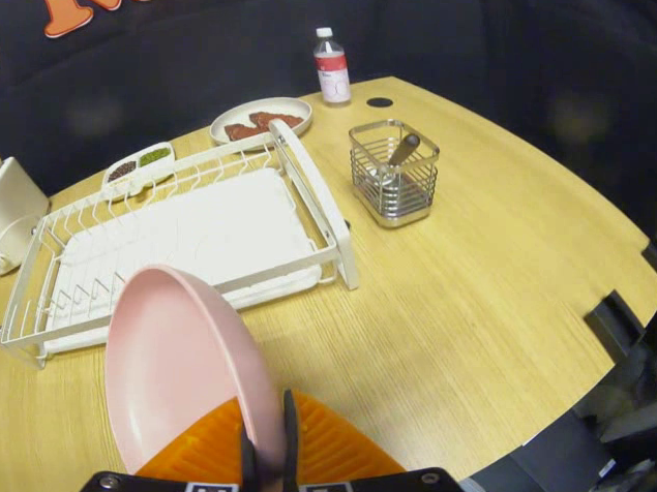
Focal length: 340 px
1. How far into the scene is the white dish rack located at 185,244, counting from the camera? Roughly is fine.
384 mm
2. Going by depth from the camera, is the bottle located at 331,66 the nearer one relative to point 526,243? Reply YES or NO.
NO
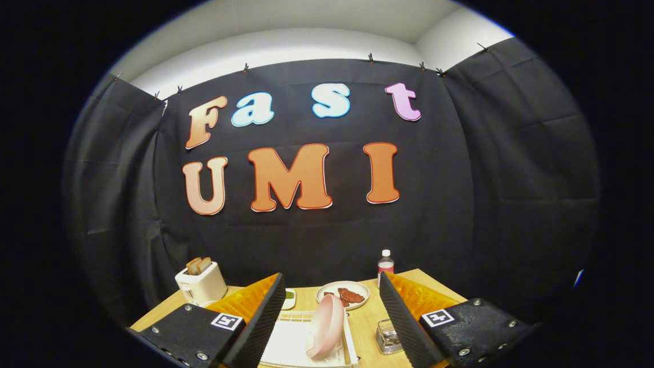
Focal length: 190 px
3. How far into the scene is point 430,219, counting from the camera? Roughly is fine.
773 mm
4. Going by depth from the camera, is the bottle located at 385,265 the nearer one relative to the wooden table located at 367,322? Reply YES or NO.
NO
